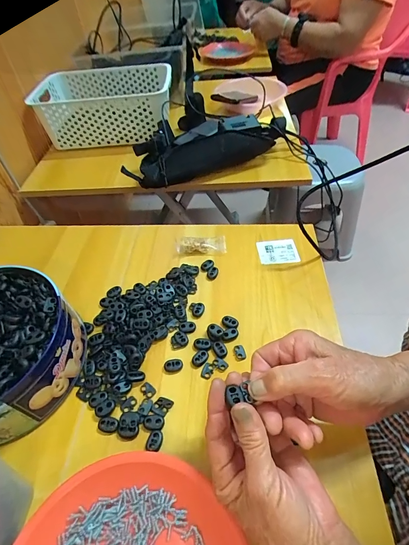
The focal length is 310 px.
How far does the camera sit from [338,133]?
163.8cm

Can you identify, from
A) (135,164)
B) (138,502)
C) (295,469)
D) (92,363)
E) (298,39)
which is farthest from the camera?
(298,39)

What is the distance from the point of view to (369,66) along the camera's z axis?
1153 mm

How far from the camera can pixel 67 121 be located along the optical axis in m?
0.694

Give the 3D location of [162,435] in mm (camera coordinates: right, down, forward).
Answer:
(-43, 167, 320)

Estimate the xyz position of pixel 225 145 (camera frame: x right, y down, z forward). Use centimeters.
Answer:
(4.0, -24.9, 61.0)

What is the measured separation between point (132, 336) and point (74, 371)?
0.073m

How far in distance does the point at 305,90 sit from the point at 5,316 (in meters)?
1.222

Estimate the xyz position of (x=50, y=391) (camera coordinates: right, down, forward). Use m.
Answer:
(-0.160, 0.123, 0.324)

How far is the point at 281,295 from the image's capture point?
44.5 centimetres

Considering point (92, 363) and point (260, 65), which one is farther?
point (260, 65)

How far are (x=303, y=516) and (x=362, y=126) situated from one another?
1.535 meters

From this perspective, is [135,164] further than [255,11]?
No

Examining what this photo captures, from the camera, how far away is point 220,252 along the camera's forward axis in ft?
1.586

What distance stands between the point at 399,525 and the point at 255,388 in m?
0.179

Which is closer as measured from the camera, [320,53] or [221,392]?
[221,392]

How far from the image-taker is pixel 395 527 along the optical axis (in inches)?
10.81

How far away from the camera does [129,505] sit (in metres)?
0.280

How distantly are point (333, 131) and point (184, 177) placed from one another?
1347mm

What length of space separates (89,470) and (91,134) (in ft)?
2.236

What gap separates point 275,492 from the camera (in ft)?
0.719

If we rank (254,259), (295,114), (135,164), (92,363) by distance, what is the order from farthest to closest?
(295,114)
(135,164)
(254,259)
(92,363)

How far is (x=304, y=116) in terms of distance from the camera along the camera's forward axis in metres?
1.217
